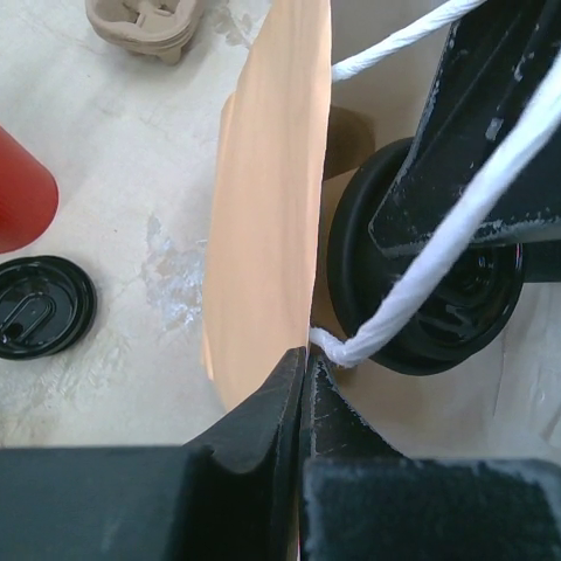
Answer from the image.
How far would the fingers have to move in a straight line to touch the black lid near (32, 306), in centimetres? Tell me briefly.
Close to 34.9 centimetres.
